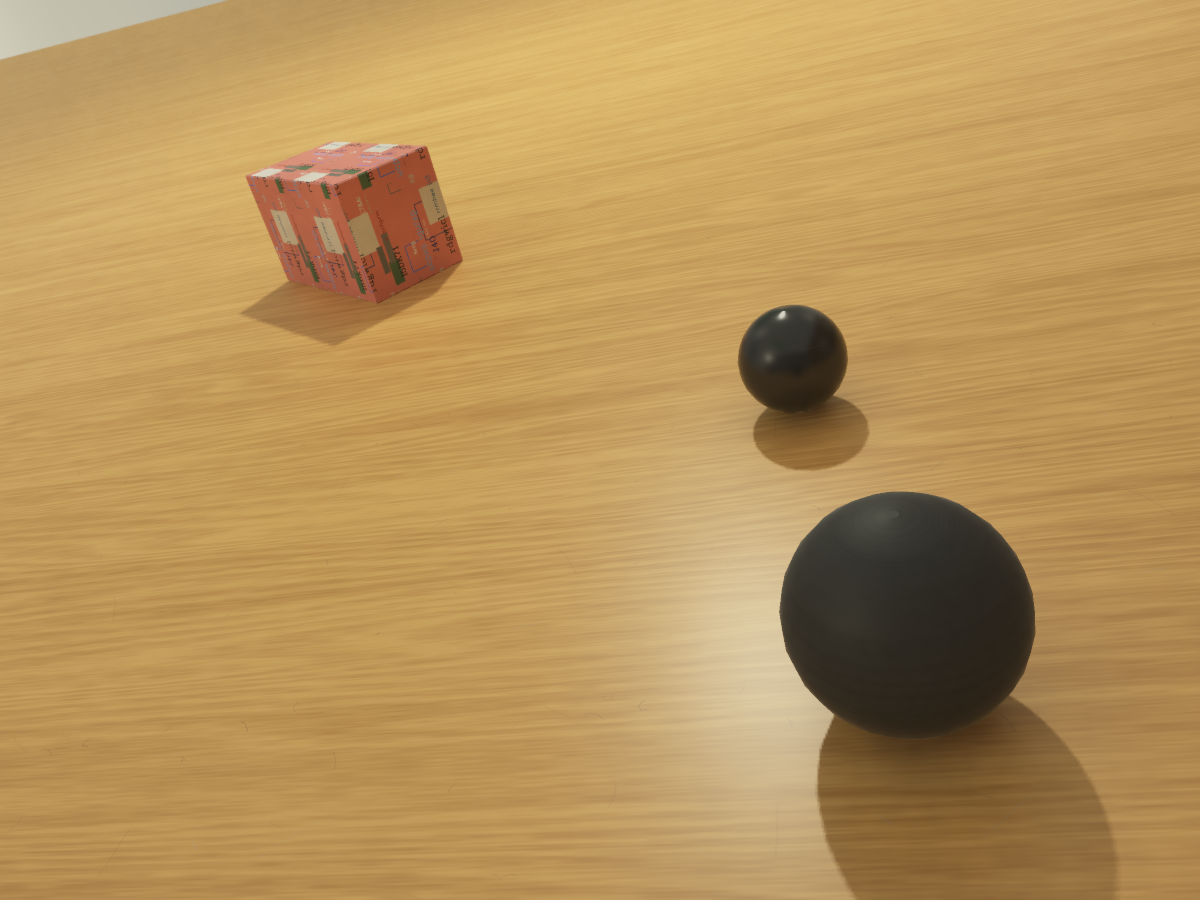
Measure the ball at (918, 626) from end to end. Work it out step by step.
Real size ≈ 5.4 cm
Endpoints: (817, 524), (998, 706)
Size in the image = √((998 - 817)² + (706 - 524)²) = 257 px
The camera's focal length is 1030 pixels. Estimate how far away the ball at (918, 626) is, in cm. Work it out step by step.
Distance from the camera = focal length · real size / size in the image = 1030 · 5.4 / 257 = 21.6 cm
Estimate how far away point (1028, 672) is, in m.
0.253
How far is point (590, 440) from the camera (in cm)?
40.4
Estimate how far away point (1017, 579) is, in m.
0.222
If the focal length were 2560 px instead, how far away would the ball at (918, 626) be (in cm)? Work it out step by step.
Distance from the camera = focal length · real size / size in the image = 2560 · 5.4 / 257 = 53.8 cm
